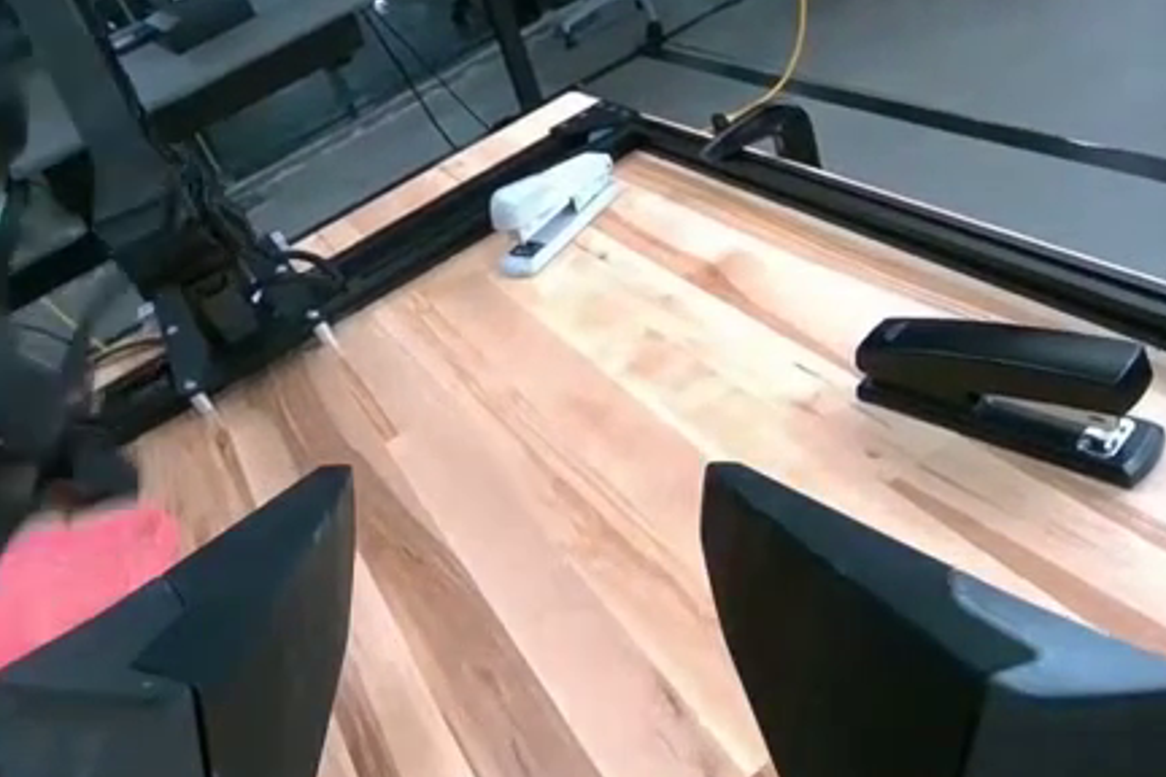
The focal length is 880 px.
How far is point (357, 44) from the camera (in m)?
1.039
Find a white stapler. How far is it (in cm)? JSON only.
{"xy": [543, 209], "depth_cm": 66.4}
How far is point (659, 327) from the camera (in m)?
0.549
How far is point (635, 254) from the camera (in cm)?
62.4
